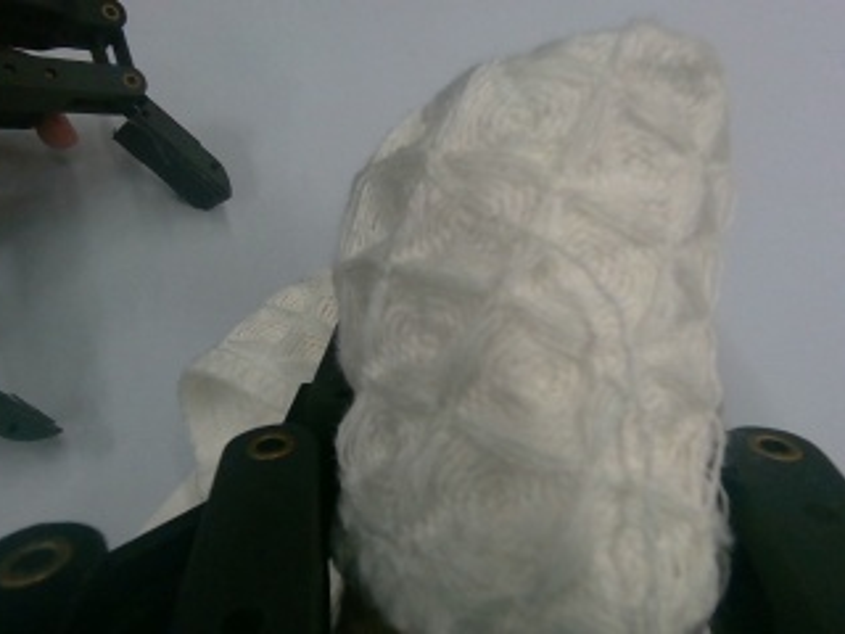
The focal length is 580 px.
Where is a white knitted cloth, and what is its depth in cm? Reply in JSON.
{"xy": [537, 384], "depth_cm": 6.2}
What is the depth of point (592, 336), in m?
0.064
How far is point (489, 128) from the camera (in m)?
0.074
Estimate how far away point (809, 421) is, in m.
0.197
